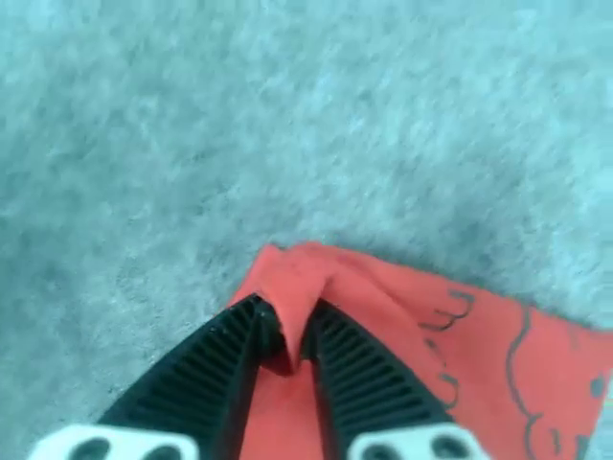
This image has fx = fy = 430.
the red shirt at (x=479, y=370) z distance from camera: 15 centimeters
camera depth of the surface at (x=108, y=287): 14 centimeters
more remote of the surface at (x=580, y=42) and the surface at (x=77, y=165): the surface at (x=580, y=42)
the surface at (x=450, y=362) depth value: 15 centimeters
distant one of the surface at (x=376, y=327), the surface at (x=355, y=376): the surface at (x=376, y=327)
